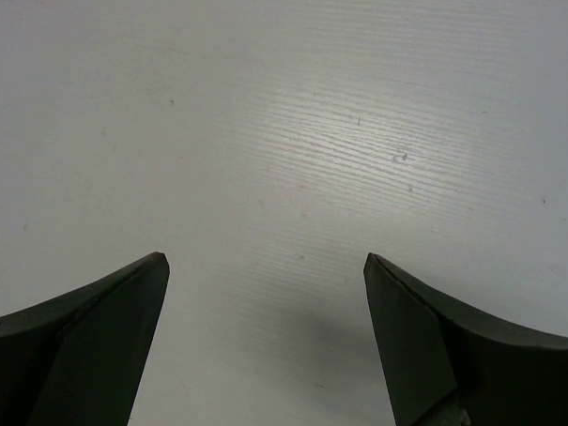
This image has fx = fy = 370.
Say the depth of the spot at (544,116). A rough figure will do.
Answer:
~0.23 meters
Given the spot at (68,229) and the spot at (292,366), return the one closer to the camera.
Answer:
The spot at (292,366)
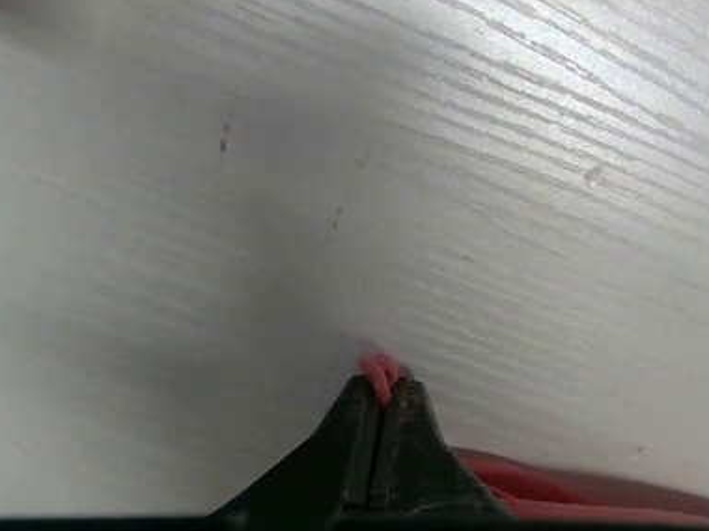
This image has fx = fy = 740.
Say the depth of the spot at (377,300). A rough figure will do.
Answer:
~0.14 meters
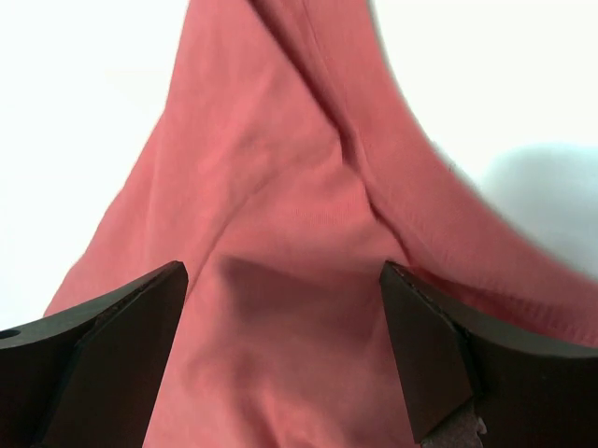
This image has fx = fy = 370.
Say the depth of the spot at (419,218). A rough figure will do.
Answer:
~0.14 meters
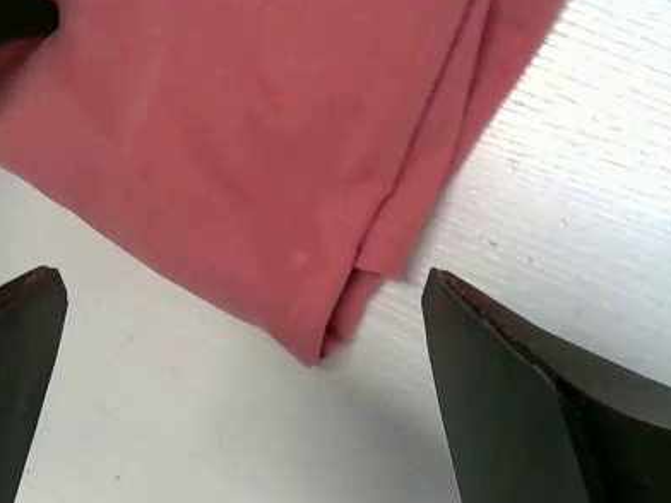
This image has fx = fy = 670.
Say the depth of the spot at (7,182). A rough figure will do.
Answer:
~0.35 meters
